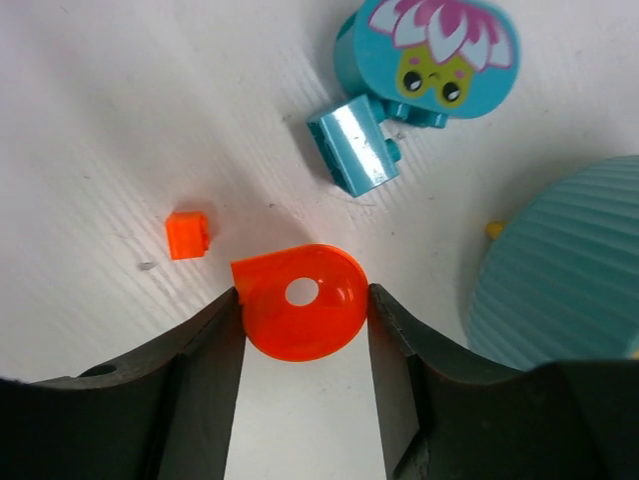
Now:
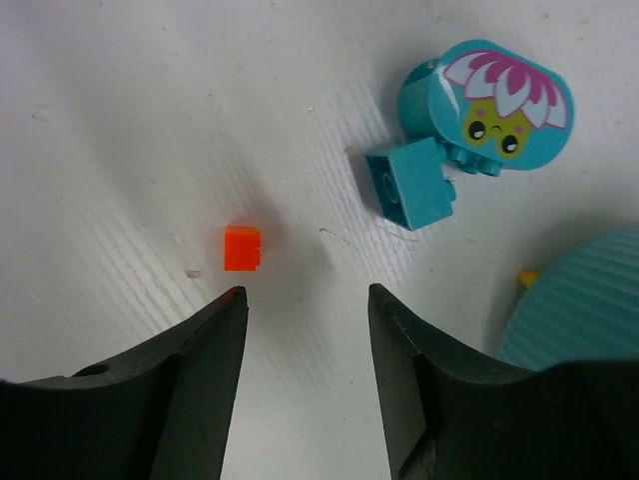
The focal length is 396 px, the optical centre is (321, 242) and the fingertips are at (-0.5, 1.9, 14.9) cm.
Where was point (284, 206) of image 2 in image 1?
[228, 186]
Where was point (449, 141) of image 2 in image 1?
[384, 97]
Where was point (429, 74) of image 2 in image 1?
[353, 24]
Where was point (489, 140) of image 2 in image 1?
[428, 90]
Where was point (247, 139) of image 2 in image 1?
[176, 120]
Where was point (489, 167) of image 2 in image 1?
[434, 119]
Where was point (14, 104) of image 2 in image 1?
out of view
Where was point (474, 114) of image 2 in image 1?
[408, 63]
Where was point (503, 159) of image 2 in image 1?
[446, 109]
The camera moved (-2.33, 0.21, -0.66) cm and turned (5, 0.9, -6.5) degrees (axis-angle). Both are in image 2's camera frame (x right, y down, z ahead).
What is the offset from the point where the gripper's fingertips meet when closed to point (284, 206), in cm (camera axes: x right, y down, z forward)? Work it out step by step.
In image 1: (228, 186)
Lens distortion: small
Without the rotation = (228, 186) rotated by (-5, -0.9, 6.5) degrees = (227, 210)
Disparity in x = 227 - 284 = -57 px
Pixels from centre = 227 - 321 = -94 px
Depth = (focal length * move right - pixels from centre * move ahead) / disparity = (396 * (-2.33) - (-94) * (-0.66)) / (-57) = (-922.68 - 62.04) / (-57) = -984.72 / (-57) = 17.3 cm
Right of the camera = (x - centre x) * depth / focal length = (284 - 321) * 17.3 / 396 = -1.6 cm
Down from the camera = (y - centre y) * depth / focal length = (206 - 242) * 17.3 / 396 = -1.6 cm
Offset = (right, down, depth) - fingertips = (-1.6, -1.6, 17.3) - (-0.5, 1.9, 14.9) = (-1.1, -3.5, 2.4) cm
Between the fingers? no
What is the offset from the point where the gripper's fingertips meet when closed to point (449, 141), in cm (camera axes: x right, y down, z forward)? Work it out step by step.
In image 1: (384, 97)
Lens distortion: small
Without the rotation = (384, 97) rotated by (-5, -0.9, 6.5) degrees = (390, 143)
Disparity in x = 390 - 449 = -59 px
Pixels from centre = 390 - 321 = 69 px
Depth = (focal length * move right - pixels from centre * move ahead) / disparity = (396 * (-2.33) - 69 * (-0.66)) / (-59) = (-922.68 - (-45.54)) / (-59) = -877.14 / (-59) = 14.9 cm
Right of the camera = (x - centre x) * depth / focal length = (449 - 321) * 14.9 / 396 = 4.8 cm
Down from the camera = (y - centre y) * depth / focal length = (141 - 242) * 14.9 / 396 = -3.8 cm
Offset = (right, down, depth) - fingertips = (4.8, -3.8, 14.9) - (-0.5, 1.9, 14.9) = (5.3, -5.7, 0.0) cm
Between the fingers? no
